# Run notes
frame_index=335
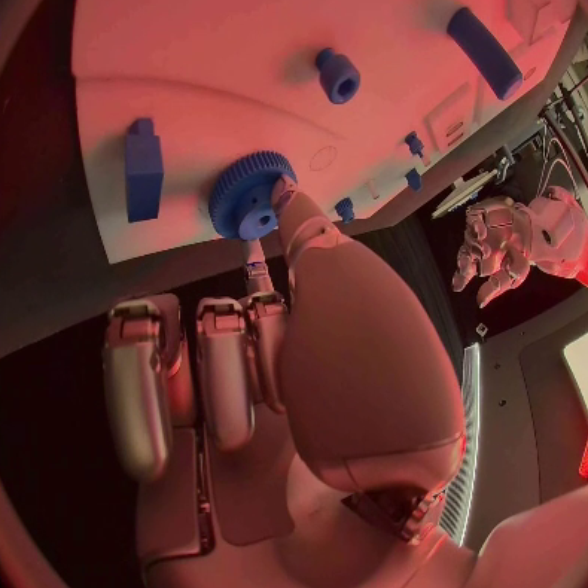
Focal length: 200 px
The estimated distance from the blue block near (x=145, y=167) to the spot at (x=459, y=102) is 224 millimetres.
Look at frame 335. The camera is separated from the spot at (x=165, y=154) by 68 millimetres.
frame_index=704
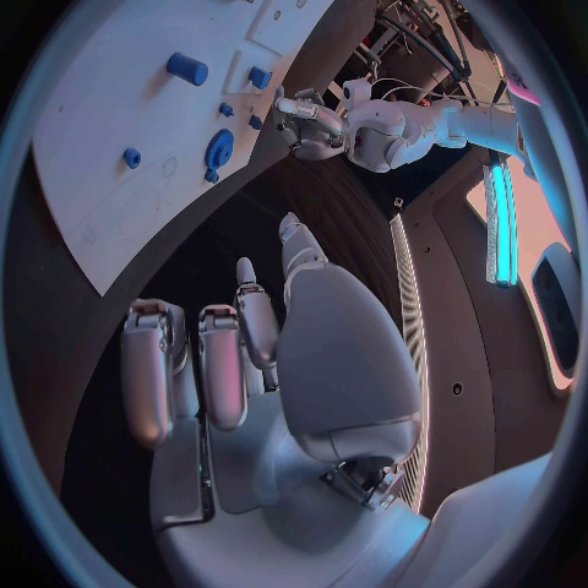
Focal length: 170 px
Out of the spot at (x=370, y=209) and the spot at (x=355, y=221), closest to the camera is the spot at (x=355, y=221).
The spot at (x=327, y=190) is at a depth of 1354 millimetres.
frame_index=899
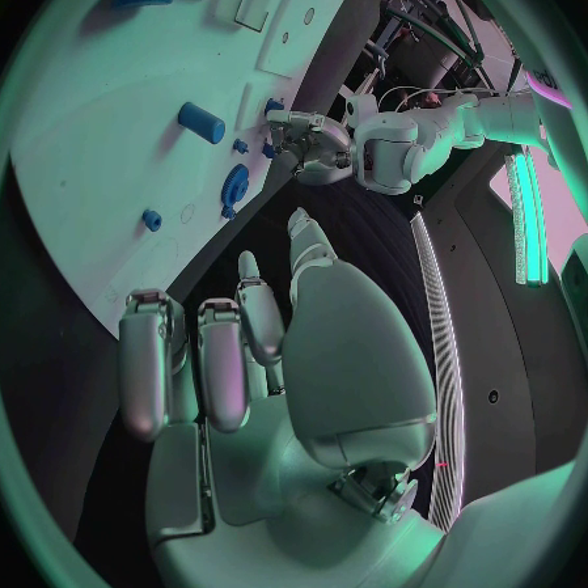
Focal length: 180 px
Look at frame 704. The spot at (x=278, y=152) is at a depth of 557 millimetres.
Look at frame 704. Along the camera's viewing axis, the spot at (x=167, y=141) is 122 millimetres out.
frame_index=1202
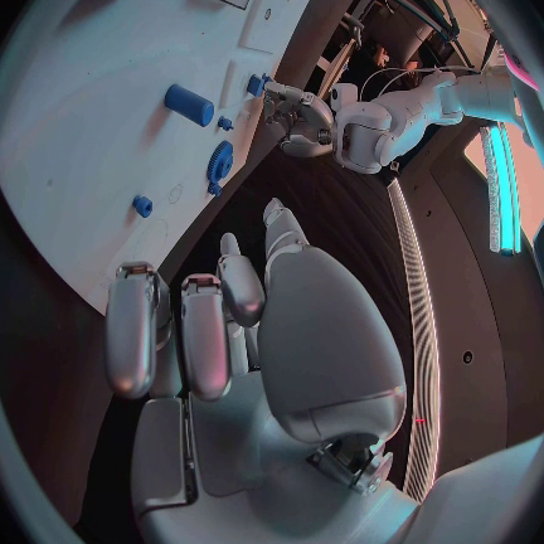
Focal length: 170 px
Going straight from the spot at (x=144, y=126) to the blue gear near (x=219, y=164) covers 163 millimetres.
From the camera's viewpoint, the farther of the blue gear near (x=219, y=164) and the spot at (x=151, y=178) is the blue gear near (x=219, y=164).
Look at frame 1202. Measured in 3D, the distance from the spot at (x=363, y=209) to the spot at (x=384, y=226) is 461 millimetres.
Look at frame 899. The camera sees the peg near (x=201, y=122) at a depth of 93 millimetres.
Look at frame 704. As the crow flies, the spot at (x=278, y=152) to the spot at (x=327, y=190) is 936 millimetres.
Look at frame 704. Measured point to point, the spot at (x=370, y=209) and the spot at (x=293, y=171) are 1585 millimetres apart.
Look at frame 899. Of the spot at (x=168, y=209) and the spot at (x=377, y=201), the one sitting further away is the spot at (x=377, y=201).
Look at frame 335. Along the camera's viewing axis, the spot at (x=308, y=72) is 61 millimetres out.
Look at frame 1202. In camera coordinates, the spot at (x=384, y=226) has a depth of 1655 millimetres.
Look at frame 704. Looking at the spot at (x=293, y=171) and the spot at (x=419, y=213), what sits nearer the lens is the spot at (x=293, y=171).
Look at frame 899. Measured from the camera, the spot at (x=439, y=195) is 2229 millimetres away.
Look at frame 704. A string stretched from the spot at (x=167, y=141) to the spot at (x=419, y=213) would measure 3254 millimetres.
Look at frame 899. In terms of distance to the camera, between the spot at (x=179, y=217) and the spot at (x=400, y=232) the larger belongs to the spot at (x=400, y=232).
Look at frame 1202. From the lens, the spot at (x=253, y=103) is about 247 millimetres away.
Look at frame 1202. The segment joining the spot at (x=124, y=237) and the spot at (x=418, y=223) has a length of 2629 millimetres.
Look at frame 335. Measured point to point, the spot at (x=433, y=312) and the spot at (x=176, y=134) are 2001 millimetres apart.
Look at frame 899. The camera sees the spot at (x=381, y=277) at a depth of 1186 millimetres.
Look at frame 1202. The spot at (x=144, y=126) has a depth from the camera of 84 millimetres.
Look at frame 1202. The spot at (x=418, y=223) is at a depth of 1691 millimetres.
